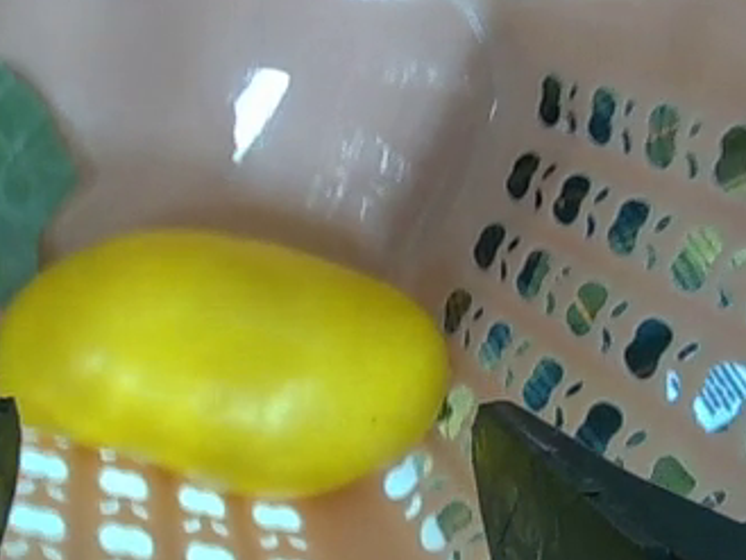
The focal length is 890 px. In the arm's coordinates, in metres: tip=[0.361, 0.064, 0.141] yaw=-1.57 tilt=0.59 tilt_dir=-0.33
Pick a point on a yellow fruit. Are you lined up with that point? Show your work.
Yellow fruit: at (252, 366)
Where the gripper would land: (186, 268)
Offset right in the image ~ 0.014 m
Offset up in the image ~ -0.022 m
Image right, in the arm's axes = (cos(yaw), sin(yaw)) = (cos(-1.57), sin(-1.57)) = (0.001, -1.000)
Image up, in the arm's axes = (-sin(yaw), cos(yaw)) = (1.000, 0.001)
Move = offset right * image right + offset up * image up = 0.014 * (0.001, -1.000) + (-0.022) * (1.000, 0.001) = (-0.022, -0.014) m
New position = tip + move = (0.361, 0.064) + (-0.022, -0.014) = (0.339, 0.050) m
Distance to move = sqrt((-0.022)**2 + (-0.014)**2) = 0.026 m
Lined up (within 0.02 m)? 0.026 >= 0.02, so no
